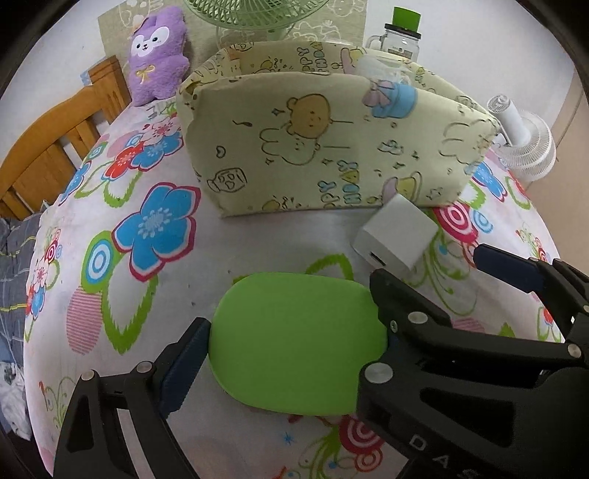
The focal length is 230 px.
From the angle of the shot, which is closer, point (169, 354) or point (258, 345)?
point (169, 354)

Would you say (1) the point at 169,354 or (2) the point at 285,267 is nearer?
(1) the point at 169,354

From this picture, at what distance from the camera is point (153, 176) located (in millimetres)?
184

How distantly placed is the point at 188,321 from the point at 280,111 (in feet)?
0.412

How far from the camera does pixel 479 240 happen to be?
15.8 cm

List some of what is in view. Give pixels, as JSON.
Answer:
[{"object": "purple plush toy", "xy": [158, 55]}, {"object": "wooden chair", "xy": [48, 147]}]

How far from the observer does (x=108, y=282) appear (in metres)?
0.131

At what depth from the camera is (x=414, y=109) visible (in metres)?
0.083

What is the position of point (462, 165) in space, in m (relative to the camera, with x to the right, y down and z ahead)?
(0.117, -0.065, 0.118)

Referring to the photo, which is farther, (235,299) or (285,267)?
(285,267)

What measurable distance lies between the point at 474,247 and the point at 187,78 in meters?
0.241

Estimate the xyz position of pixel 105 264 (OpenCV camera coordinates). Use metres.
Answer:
(-0.160, 0.006, 0.138)

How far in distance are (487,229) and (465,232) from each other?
3.7 cm

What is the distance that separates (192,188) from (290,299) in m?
0.133

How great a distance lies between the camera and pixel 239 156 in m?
0.107

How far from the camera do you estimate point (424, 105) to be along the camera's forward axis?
0.081 metres

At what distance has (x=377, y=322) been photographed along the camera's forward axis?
106 millimetres

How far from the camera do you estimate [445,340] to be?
5.2cm
